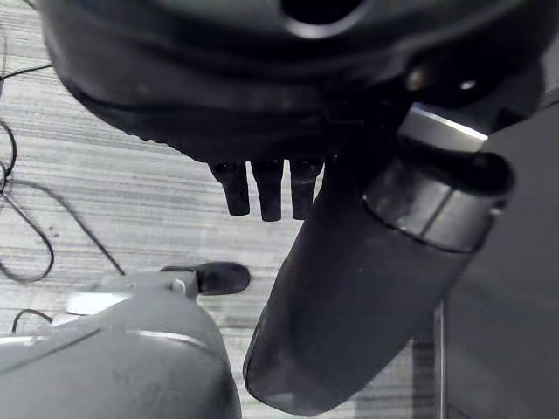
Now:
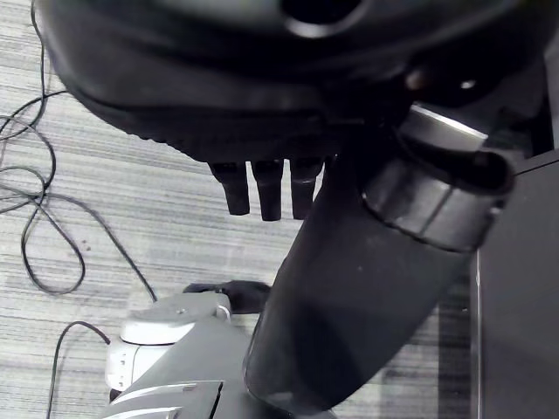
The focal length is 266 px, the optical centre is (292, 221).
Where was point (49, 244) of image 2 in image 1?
[15, 232]
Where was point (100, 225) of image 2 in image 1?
[66, 211]
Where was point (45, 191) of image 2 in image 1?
[7, 178]
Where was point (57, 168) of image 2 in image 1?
[17, 153]
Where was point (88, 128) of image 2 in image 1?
[48, 110]
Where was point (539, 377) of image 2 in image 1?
[498, 335]
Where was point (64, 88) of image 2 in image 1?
[21, 69]
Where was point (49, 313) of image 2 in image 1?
[21, 302]
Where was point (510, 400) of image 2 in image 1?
[473, 359]
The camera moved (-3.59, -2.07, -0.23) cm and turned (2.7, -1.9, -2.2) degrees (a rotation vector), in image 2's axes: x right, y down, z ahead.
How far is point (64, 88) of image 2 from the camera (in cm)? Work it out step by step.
Match in image 1: (21, 69)
Lens distortion: too large to triangulate
Depth by eye ~ 55.6 cm
